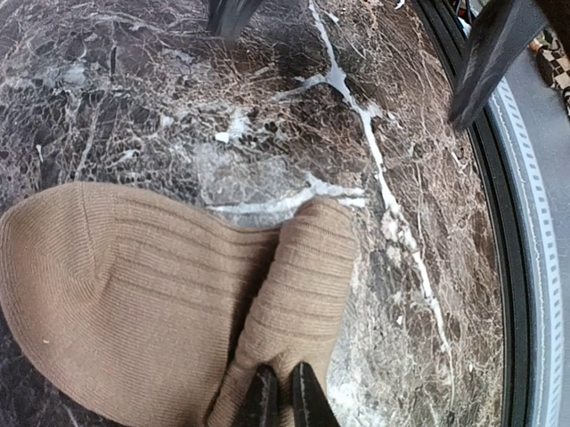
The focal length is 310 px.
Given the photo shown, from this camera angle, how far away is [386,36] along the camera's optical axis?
18.5 centimetres

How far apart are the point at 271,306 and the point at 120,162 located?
0.077 meters

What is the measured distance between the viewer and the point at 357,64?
6.45 inches

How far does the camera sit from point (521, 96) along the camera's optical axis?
258mm

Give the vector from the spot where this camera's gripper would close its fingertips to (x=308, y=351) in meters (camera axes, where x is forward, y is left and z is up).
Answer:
(-0.005, -0.007, 0.012)

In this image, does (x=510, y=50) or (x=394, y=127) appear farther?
(x=394, y=127)

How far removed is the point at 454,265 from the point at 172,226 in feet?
0.484

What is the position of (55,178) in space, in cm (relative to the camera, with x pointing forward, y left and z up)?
(9.5, 8.5, 1.4)

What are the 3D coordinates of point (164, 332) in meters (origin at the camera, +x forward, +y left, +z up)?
(0.085, 0.035, -0.036)

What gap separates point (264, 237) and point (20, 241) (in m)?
0.083

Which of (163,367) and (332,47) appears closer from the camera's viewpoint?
(163,367)

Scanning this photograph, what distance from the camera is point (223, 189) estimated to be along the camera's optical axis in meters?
0.118

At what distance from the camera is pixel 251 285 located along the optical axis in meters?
0.101

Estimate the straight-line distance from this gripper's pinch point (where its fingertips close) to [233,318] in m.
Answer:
0.027

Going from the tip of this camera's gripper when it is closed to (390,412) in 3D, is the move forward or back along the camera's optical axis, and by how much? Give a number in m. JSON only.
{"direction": "forward", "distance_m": 0.025}

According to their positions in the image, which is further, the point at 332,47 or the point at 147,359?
the point at 332,47

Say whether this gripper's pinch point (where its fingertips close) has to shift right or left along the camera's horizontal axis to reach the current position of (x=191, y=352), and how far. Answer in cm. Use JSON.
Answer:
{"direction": "left", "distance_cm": 2.9}

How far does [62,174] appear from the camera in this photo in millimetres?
97

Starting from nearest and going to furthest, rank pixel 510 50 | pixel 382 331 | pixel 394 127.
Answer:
1. pixel 510 50
2. pixel 382 331
3. pixel 394 127

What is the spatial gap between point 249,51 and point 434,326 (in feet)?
0.556

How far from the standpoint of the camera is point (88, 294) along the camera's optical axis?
3.12 inches

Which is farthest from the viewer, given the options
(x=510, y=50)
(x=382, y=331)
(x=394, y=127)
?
(x=394, y=127)

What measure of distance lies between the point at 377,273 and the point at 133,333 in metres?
0.103

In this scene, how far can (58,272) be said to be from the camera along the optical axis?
0.075m

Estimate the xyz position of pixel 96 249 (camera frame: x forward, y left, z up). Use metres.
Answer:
(0.083, 0.056, -0.011)

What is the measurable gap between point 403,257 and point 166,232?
0.108 meters

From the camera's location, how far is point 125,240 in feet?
0.291
